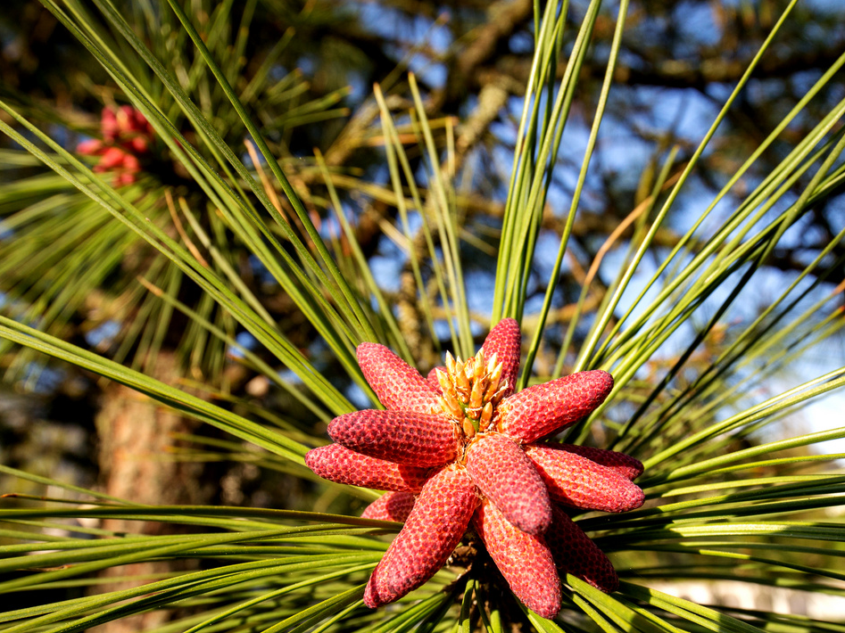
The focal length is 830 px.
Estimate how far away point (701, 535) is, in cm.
16.9
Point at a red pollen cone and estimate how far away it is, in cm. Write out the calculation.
Position in the image: (424, 538)
Edges: (373, 608), (469, 476)
Span in the image = sqrt((469 - 373)^2 + (608 - 476)^2) = 163 px
Real span ≈ 2.9 cm
Distance from the camera = focal length * real span / span in the image = 830 * 2.9 / 163 = 14.8 cm
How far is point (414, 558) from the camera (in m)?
0.15
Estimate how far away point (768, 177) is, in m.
0.16
